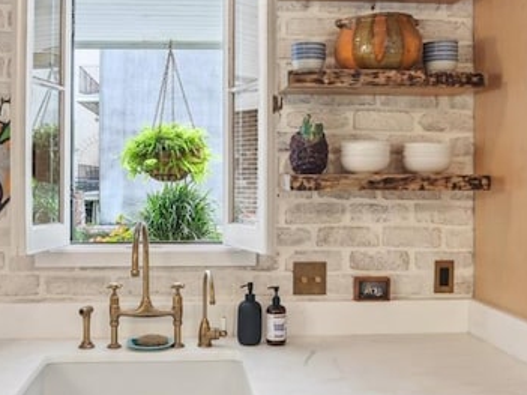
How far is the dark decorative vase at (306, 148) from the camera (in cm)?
201.4
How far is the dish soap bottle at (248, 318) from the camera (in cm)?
200.6
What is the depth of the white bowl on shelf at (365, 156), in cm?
202.5
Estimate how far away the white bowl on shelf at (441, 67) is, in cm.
200.6
